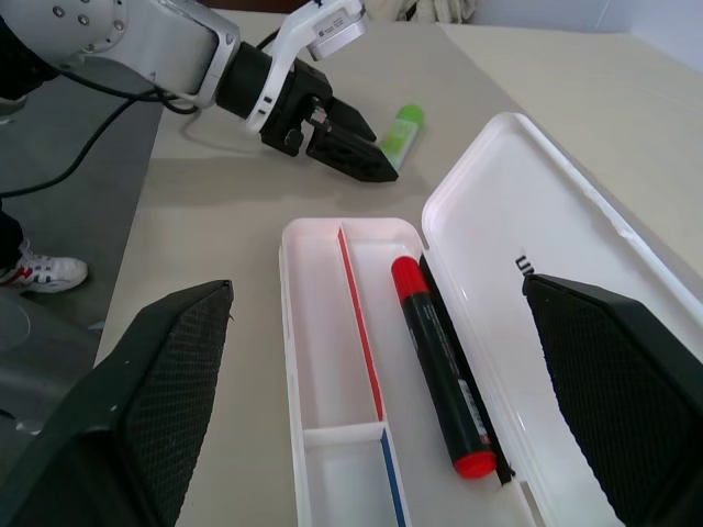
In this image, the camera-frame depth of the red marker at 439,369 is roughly 21 cm.
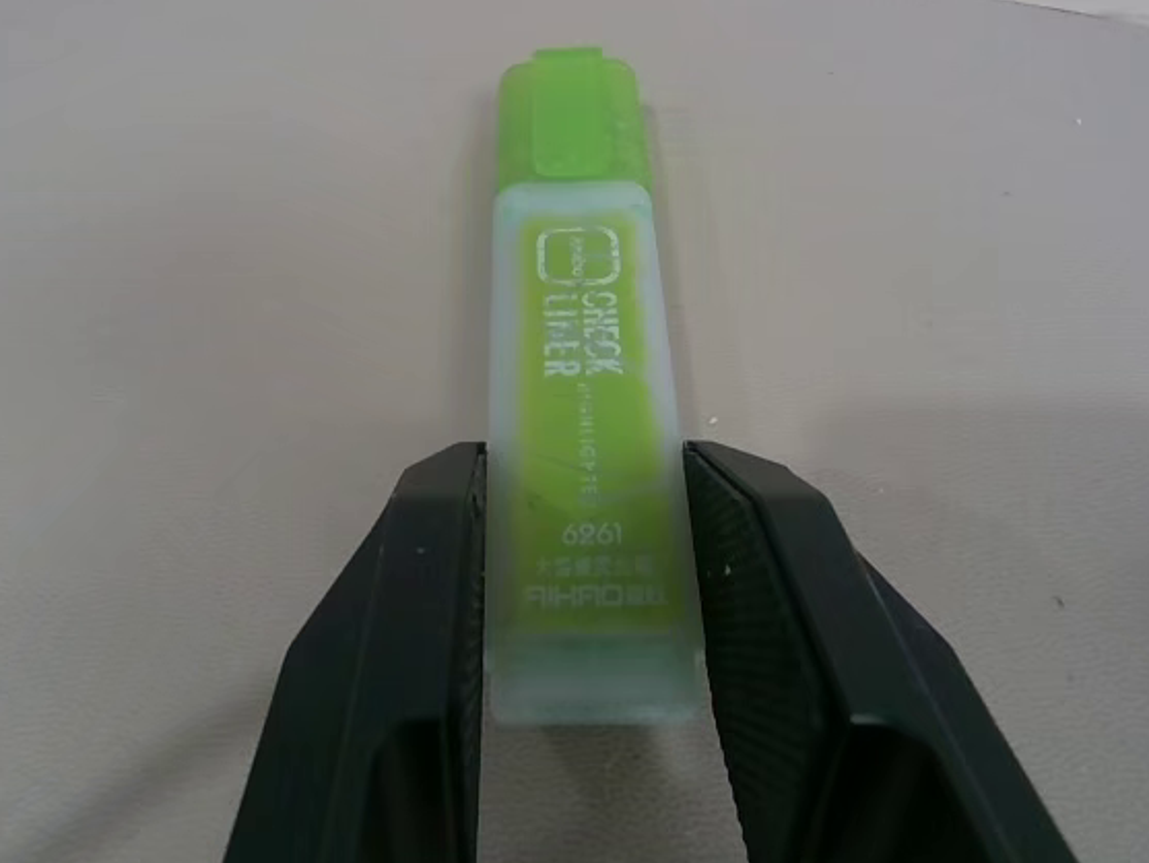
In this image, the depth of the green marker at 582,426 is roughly 10 cm.
